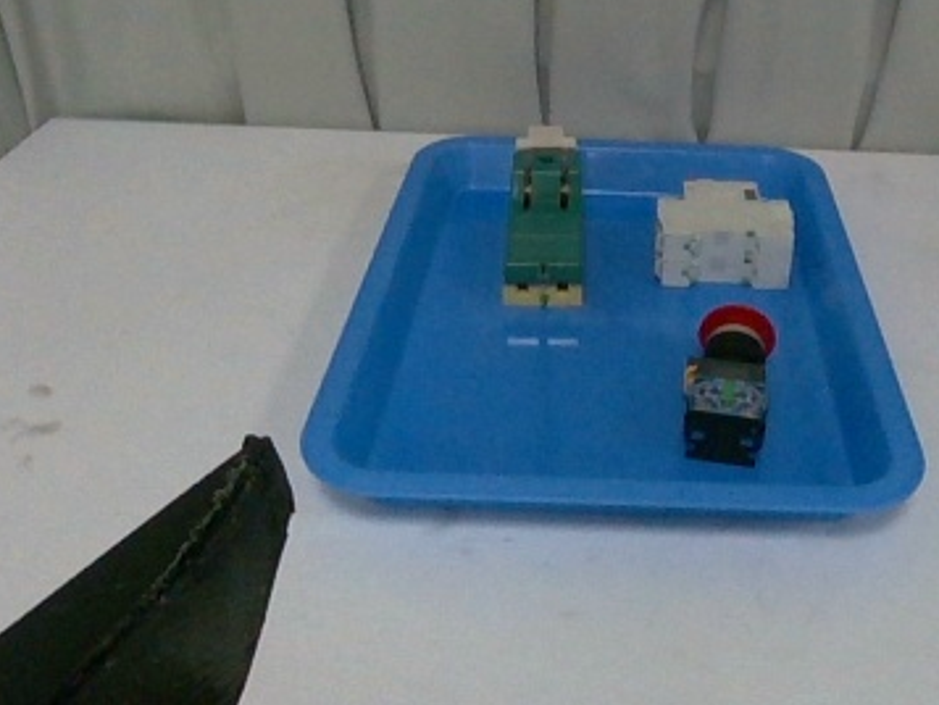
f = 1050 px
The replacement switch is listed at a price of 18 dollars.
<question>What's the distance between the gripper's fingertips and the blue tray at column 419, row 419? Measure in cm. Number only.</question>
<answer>41</answer>
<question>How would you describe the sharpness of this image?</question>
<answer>Slightly blurry and grainy</answer>
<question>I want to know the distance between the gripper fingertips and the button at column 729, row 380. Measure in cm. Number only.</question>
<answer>38</answer>
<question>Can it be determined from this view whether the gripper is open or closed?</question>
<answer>No, only one dark finger is clearly visible</answer>
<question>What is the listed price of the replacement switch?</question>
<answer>The replacement switch is listed at 18 dollars.</answer>
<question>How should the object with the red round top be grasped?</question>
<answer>By its dark body, without pressing the top</answer>
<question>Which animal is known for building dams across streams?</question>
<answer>The beaver</answer>
